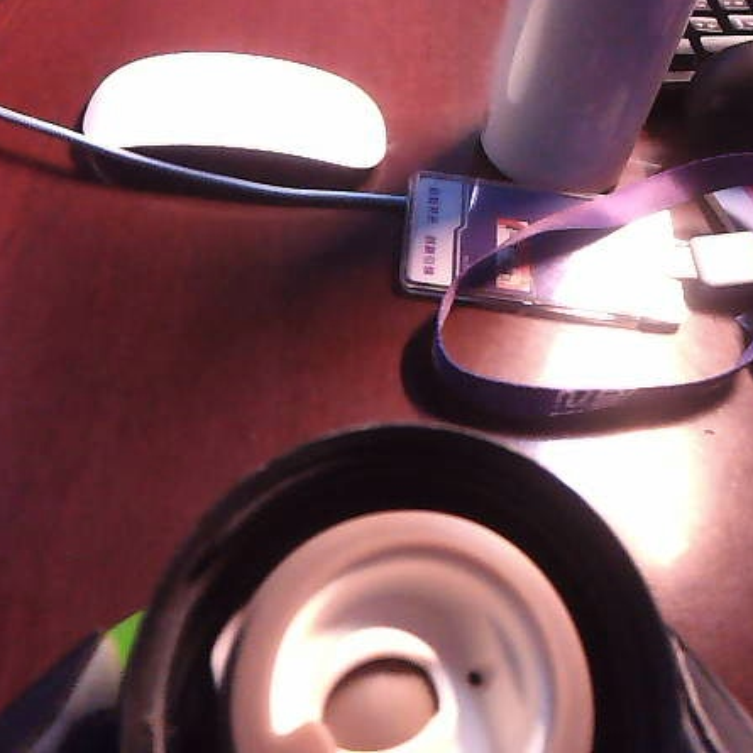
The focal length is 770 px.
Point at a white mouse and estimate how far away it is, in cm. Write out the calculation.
Pixel: (234, 109)
Edges: (95, 88), (386, 141)
Size in pixels = sqrt((386 - 95)^2 + (141 - 88)^2) = 296 px
Actual size: about 11.4 cm
Depth = focal length * actual size / size in pixels = 770 * 11.4 / 296 = 29.7 cm
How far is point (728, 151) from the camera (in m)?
0.334
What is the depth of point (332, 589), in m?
0.094
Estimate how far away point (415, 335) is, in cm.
26.1
